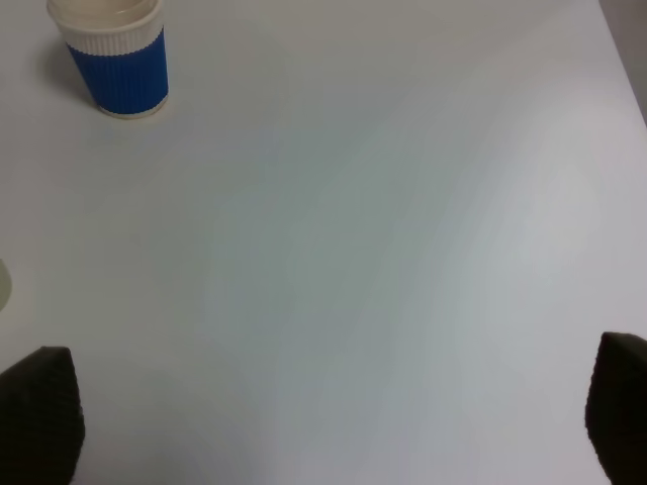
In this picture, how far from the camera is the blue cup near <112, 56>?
around 41.4 centimeters
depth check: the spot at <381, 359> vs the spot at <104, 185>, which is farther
the spot at <104, 185>
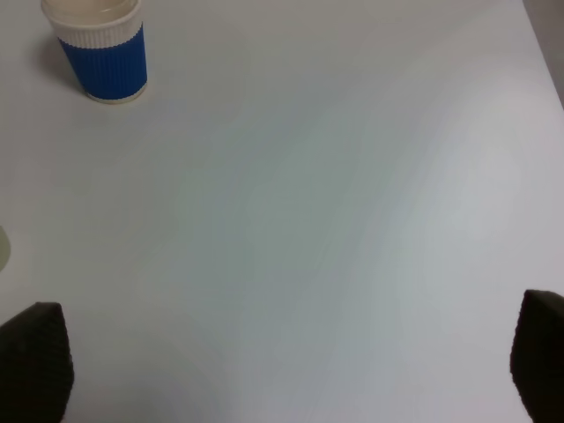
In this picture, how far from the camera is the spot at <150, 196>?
around 42.7 centimeters
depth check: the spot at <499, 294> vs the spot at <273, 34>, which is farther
the spot at <273, 34>
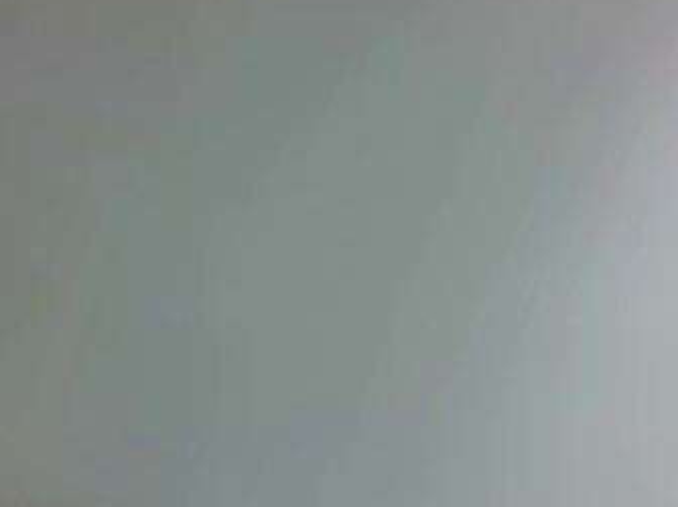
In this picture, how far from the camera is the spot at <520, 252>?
around 43.9 centimeters
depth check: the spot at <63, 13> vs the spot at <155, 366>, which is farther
the spot at <63, 13>
